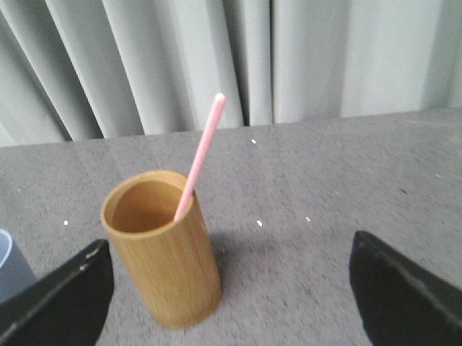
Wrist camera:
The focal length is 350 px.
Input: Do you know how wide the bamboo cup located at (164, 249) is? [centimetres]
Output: Maybe 7.2 centimetres.
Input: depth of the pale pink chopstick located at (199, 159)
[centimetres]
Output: Depth: 27.3 centimetres.
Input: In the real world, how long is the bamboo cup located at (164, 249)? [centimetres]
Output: It comes to about 14.9 centimetres.
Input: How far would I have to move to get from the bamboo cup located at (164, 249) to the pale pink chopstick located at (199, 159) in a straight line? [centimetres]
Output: Looks like 7.4 centimetres.
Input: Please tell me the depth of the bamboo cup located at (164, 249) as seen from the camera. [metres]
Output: Its depth is about 0.274 metres.
